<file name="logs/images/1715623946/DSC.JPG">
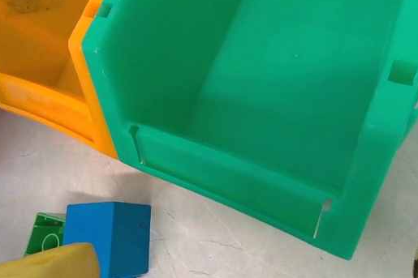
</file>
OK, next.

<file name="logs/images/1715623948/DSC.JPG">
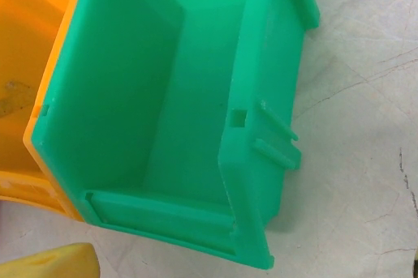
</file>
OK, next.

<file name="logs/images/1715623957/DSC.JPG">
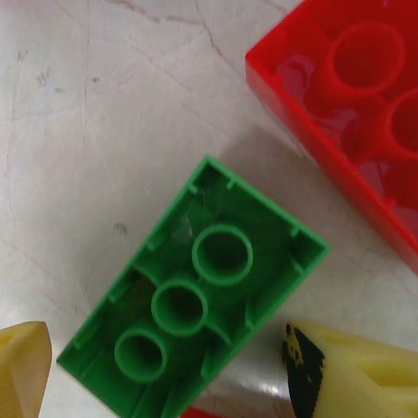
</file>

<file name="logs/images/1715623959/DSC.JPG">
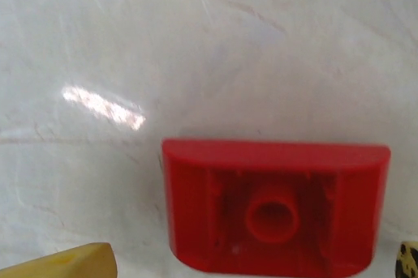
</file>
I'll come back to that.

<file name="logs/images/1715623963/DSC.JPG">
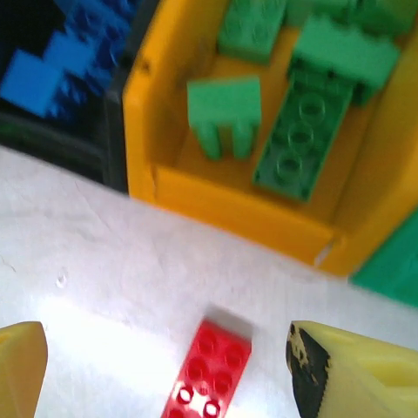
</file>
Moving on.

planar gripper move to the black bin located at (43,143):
7.3 centimetres to the left / 1.7 centimetres up.
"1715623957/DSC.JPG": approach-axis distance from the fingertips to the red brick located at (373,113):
0.6 centimetres.
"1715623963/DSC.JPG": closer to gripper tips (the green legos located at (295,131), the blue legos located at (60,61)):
The green legos.
